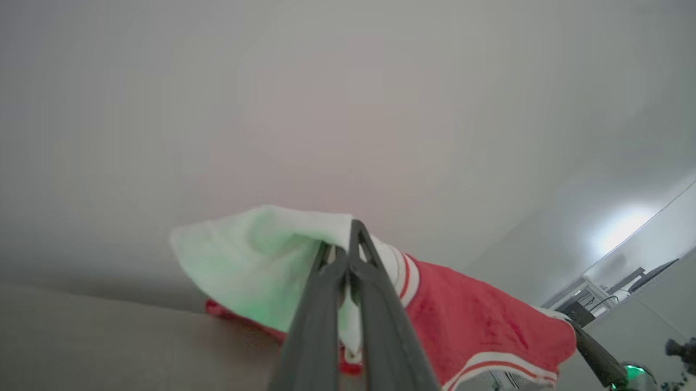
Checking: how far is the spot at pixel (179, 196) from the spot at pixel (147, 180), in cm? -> 3.3 centimeters
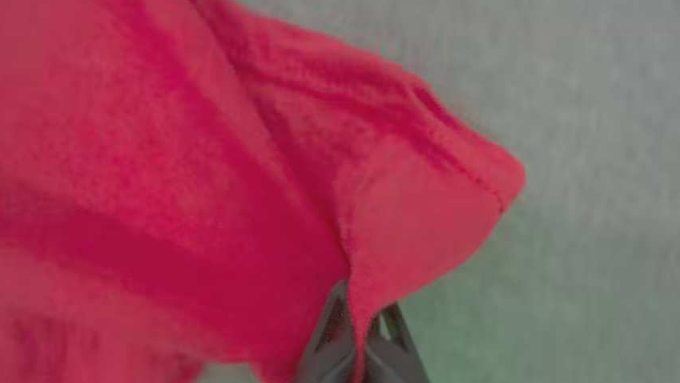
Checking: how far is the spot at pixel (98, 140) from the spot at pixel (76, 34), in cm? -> 3.4 centimeters
